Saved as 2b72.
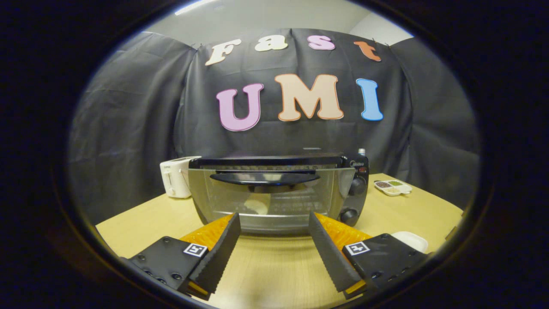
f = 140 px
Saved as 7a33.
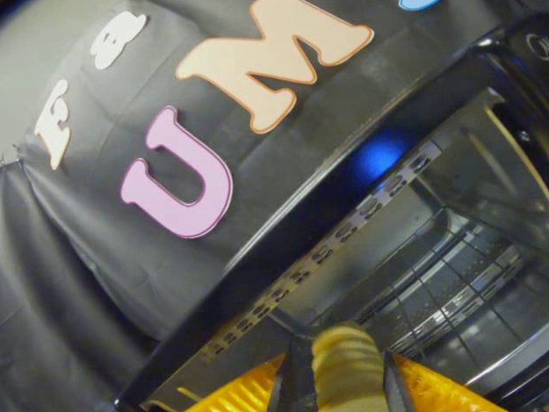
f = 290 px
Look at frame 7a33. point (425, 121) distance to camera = 7.6 centimetres.
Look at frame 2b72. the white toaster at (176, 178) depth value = 42.2 centimetres.
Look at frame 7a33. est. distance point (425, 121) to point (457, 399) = 11.4 centimetres.
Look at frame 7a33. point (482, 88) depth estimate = 6.8 centimetres.
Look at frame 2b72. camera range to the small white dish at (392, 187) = 43.7 centimetres.
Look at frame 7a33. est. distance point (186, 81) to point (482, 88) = 63.5 centimetres.
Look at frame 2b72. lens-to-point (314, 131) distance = 68.1 centimetres.
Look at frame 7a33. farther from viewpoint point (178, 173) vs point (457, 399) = Point (178, 173).
